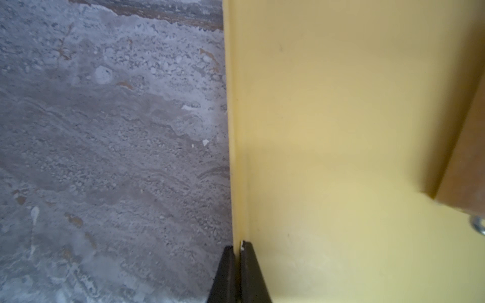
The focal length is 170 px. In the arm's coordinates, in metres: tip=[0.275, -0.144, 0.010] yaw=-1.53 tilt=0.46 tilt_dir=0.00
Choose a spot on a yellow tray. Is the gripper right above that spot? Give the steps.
Yellow tray: pixel (341, 131)
Going straight down, the gripper lands at: (238, 249)
Gap right in the picture ≈ 0.057 m
Gap up in the picture ≈ 0.063 m
Picture right, in the arm's axes = (cos(yaw), sin(yaw)) = (cos(-1.53), sin(-1.53)) = (0.041, -0.999)
Picture up, in the arm's axes = (-sin(yaw), cos(yaw)) = (0.999, 0.041)
Move = gap right · picture right + gap up · picture up = 0.057 · (0.041, -0.999) + 0.063 · (0.999, 0.041) = (0.065, -0.054) m
New position = tip + move = (0.275, -0.144) + (0.065, -0.054) = (0.340, -0.198) m
Length of the move = √(0.065² + (-0.054)²) = 0.085 m
Lined up (within 0.02 m)? 0.085 ≥ 0.02, so no
